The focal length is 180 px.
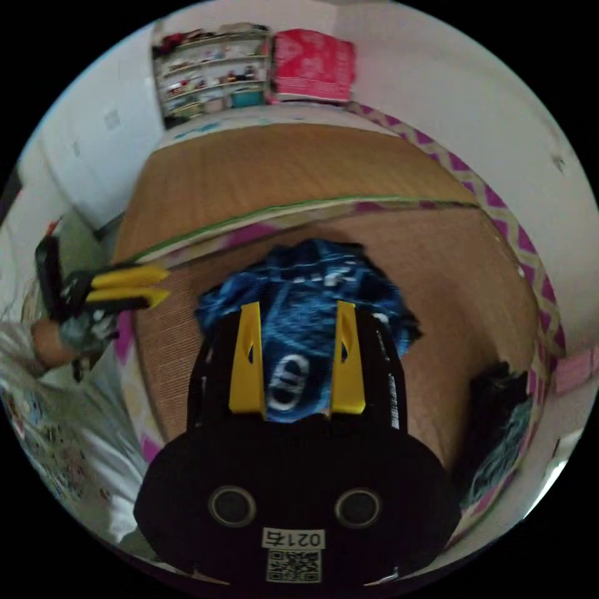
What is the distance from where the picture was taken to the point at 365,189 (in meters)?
0.53

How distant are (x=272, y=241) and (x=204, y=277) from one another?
0.578 feet

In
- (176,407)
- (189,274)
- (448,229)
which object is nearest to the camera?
(176,407)

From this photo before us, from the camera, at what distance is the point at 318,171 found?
0.54m

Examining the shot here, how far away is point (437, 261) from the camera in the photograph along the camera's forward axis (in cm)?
44.8

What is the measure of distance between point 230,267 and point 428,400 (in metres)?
0.53

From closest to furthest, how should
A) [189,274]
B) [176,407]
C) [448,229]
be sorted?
[176,407] → [189,274] → [448,229]

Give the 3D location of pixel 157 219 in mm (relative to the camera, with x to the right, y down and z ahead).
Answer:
(-443, -264, 398)

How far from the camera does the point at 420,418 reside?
0.28m

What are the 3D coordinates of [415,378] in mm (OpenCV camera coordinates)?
(247, 156, 312)

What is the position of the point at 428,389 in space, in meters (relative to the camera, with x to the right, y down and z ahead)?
(0.283, 0.186, 0.304)

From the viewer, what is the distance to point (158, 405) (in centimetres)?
24.3

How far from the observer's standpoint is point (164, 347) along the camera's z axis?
0.28 m

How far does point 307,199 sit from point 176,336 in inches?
19.29

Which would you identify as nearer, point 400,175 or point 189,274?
point 189,274

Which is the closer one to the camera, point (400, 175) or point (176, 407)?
point (176, 407)

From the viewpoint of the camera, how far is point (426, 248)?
462 millimetres

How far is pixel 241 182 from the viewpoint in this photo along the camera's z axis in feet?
1.57

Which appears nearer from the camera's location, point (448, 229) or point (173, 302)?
point (173, 302)

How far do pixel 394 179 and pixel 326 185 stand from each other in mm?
389

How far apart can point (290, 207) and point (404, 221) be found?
37.9 centimetres

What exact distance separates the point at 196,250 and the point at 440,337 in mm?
635

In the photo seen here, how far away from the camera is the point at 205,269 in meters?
0.35
